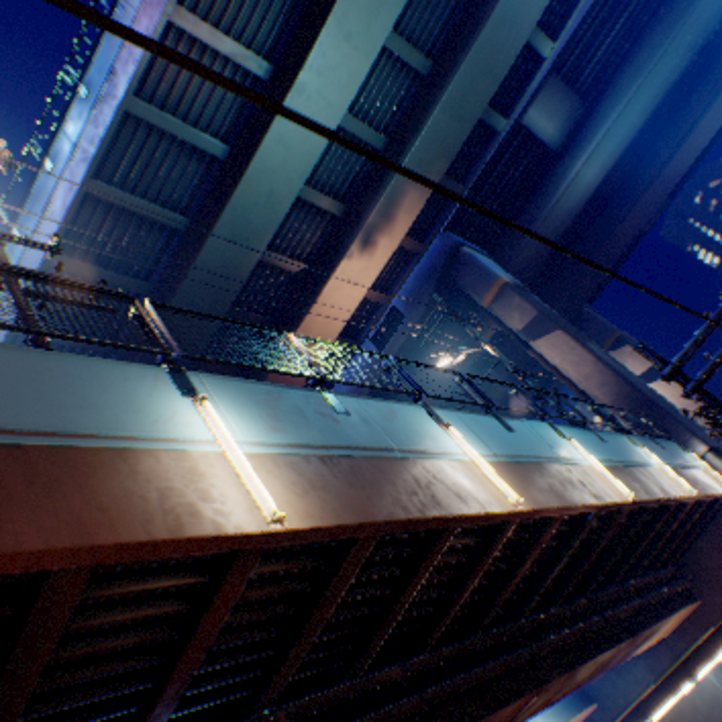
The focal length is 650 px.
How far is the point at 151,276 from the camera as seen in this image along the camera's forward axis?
22182 millimetres

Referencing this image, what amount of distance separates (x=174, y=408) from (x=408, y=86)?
63.5ft

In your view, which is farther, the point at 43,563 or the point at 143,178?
the point at 143,178

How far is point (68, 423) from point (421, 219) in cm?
2327

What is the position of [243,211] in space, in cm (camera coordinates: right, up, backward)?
(-361, 467, -2059)

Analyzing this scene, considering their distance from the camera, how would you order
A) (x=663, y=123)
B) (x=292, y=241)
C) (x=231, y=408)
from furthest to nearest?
(x=663, y=123), (x=292, y=241), (x=231, y=408)

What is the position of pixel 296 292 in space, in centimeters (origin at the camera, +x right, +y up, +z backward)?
(-245, 266, -2561)

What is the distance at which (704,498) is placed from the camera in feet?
61.8

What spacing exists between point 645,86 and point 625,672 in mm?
25080

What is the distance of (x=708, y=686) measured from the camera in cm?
2936

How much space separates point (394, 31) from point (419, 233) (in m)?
8.84

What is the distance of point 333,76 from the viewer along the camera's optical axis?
1942 centimetres

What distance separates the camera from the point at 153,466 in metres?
6.19

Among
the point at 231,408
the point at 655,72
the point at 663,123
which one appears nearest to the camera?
the point at 231,408

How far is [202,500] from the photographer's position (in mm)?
6145

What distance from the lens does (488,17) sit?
69.7 ft

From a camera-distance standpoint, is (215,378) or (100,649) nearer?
(100,649)

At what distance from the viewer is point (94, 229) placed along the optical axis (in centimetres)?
2031

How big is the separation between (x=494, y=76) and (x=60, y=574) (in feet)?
73.3

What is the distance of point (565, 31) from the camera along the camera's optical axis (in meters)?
25.4

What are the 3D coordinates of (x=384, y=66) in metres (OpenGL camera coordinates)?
(0.83, 9.91, -22.06)

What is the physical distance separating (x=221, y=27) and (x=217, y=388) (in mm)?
14392

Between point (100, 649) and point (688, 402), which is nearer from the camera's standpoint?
point (100, 649)
